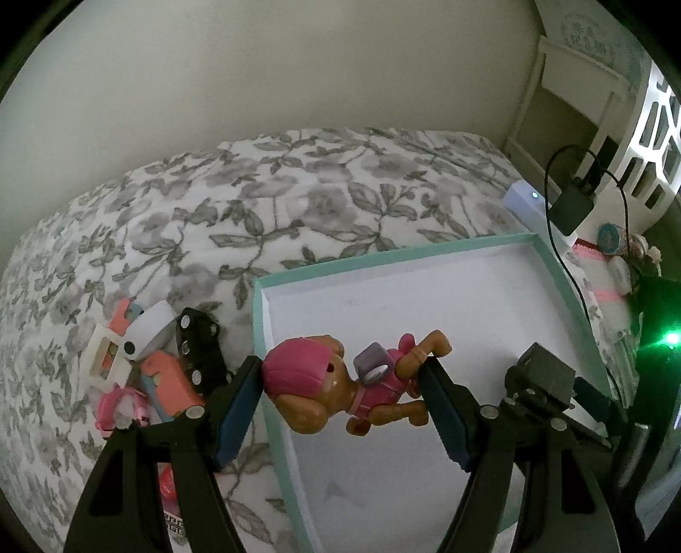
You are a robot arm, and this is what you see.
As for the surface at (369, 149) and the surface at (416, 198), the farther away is the surface at (369, 149).
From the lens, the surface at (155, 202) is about 282 mm away.
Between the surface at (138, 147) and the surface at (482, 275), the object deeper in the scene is the surface at (138, 147).
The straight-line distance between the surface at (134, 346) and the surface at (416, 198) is 308 mm.
